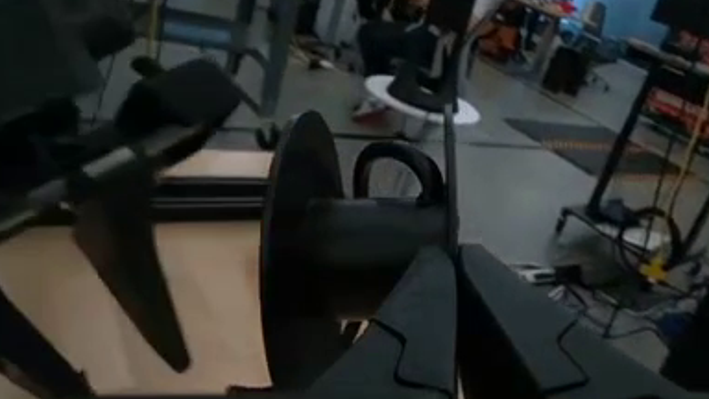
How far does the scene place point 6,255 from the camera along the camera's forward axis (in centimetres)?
57.0

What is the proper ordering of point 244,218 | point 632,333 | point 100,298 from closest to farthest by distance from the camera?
point 100,298 < point 244,218 < point 632,333

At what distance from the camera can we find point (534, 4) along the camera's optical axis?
5.273 meters

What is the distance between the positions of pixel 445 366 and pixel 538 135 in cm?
444.2

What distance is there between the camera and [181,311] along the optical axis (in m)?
0.567

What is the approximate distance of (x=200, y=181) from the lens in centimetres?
75.5

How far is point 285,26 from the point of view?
113.14 inches

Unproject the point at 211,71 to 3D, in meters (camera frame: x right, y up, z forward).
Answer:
(-0.060, 0.054, 0.256)

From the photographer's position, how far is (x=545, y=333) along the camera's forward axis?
0.228ft

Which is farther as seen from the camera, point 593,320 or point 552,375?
point 593,320

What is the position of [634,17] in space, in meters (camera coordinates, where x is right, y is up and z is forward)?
(2.439, 1.583, 4.973)

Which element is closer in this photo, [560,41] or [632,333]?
[632,333]

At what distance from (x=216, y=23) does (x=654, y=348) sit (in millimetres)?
2473

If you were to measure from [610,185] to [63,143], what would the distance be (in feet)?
11.361

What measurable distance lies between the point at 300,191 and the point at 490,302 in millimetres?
62

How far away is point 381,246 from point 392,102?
180.4 cm

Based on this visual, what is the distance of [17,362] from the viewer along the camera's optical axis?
19.7 cm

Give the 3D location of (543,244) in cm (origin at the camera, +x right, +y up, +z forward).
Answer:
(89.8, -21.3, 279.7)

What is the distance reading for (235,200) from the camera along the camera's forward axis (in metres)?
0.739

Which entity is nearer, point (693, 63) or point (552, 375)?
point (552, 375)

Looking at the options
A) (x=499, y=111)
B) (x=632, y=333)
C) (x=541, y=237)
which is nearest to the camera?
(x=632, y=333)

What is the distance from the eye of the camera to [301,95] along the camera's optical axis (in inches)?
142.22

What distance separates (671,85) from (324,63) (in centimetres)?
228.6
